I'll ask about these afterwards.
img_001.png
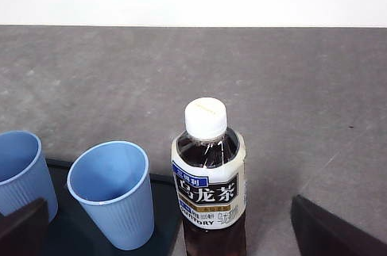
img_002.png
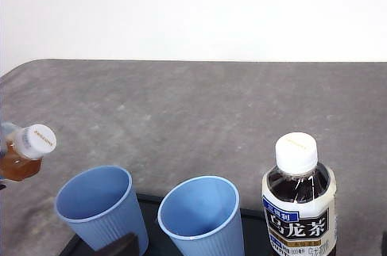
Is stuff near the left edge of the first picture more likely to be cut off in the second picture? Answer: no
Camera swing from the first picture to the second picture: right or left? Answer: left
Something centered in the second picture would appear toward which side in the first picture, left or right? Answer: left
